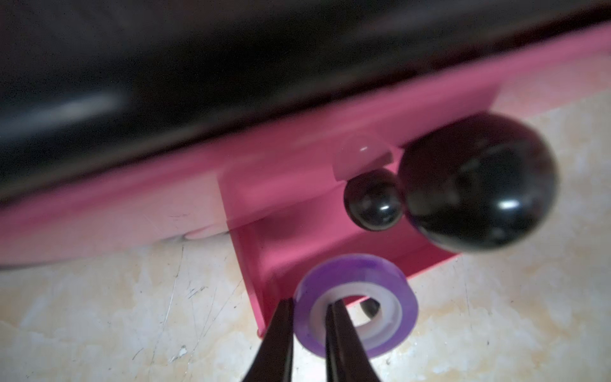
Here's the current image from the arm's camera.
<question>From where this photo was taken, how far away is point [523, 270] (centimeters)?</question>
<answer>About 20.1 cm from the camera.</answer>
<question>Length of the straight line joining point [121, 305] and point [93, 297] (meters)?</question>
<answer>~0.023 m</answer>
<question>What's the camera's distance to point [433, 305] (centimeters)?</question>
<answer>The camera is 19.2 cm from point [433, 305].</answer>
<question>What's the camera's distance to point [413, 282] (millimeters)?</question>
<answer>About 194 mm from the camera.</answer>
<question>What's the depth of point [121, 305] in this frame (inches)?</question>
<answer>The depth is 6.9 in.</answer>
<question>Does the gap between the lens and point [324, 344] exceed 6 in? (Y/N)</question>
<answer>N.</answer>
